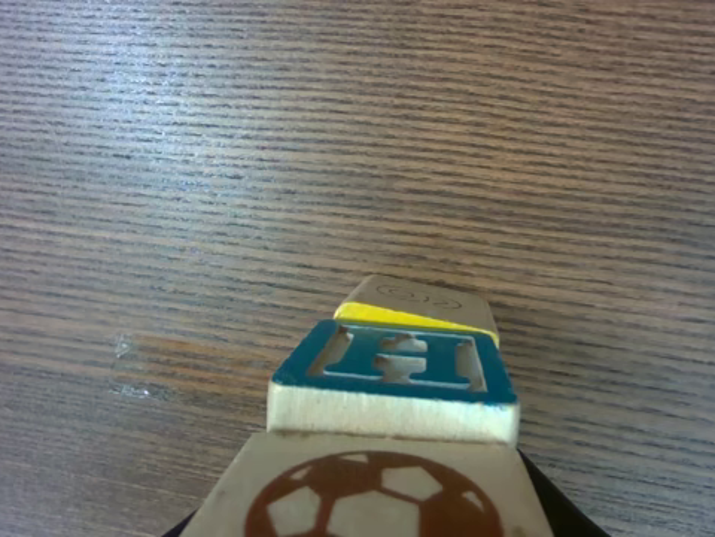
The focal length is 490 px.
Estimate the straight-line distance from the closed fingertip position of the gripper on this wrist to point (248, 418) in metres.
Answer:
0.049

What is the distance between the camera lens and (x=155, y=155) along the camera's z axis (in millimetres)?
124

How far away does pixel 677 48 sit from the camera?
98mm

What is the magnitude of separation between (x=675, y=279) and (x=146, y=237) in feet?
0.422

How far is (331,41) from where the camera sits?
0.112 m

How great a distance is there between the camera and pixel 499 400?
0.200 feet

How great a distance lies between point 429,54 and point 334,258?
5.2 centimetres

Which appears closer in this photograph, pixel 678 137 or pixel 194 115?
pixel 678 137

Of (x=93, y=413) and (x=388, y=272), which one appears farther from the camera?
(x=93, y=413)

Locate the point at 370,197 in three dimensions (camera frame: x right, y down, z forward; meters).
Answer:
(0.003, -0.017, 0.115)

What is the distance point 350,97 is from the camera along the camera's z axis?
11.2 cm

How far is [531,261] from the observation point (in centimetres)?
11.0

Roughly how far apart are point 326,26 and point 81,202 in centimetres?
7.8

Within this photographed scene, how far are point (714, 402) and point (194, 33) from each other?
0.150 m

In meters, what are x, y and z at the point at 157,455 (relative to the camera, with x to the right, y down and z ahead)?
(-0.055, 0.052, 0.137)

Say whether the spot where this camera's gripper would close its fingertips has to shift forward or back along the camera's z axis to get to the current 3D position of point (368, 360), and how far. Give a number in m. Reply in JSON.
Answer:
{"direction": "back", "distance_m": 0.023}

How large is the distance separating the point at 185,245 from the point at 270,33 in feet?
0.182

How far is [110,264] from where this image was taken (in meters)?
0.131

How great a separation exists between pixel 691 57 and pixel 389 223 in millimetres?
74

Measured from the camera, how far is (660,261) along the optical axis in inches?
4.10

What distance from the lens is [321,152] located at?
0.116 m

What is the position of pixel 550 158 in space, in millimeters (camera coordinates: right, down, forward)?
(43, -25, 106)

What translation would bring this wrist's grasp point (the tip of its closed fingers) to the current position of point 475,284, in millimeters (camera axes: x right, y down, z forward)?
(22, -31, 18)

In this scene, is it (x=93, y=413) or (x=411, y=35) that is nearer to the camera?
(x=411, y=35)

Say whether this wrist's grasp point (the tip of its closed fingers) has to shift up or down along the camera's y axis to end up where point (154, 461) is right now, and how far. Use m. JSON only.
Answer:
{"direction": "down", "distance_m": 0.019}
